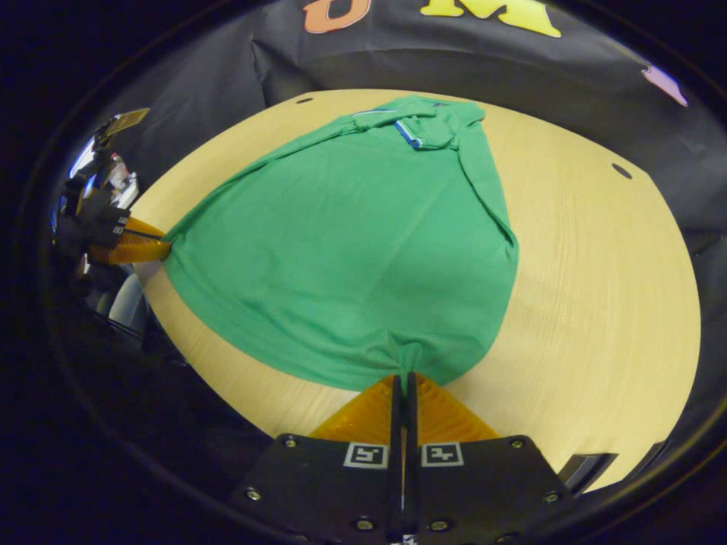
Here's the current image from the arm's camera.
Which one's nearer, the surface at 588,337 or the surface at 415,223? Answer: The surface at 588,337.
Roughly how much farther back than the green polo shirt seen at 349,242 is the surface at 220,163? Measure in m. Answer: Approximately 0.154 m.
What is the depth value of the round wooden table seen at 599,288? Measure in m. Answer: Approximately 0.131 m.
I need to know which of the surface at 304,107 and the surface at 284,207 is farther from the camera. Answer: The surface at 304,107.
Camera distance of the surface at 485,322? Measure in m. Answer: Approximately 0.143 m.
What is the true 3D distance from the round wooden table seen at 599,288 to the surface at 261,350? Measure in m. Answer: Approximately 0.281 m.
How far is it from the surface at 220,163 over to the green polo shirt seen at 349,242? Measure in m. Answer: Approximately 0.366 m.
Looking at this photo, what's the depth of the surface at 261,350? Measure in m. Answer: Approximately 0.160 m.
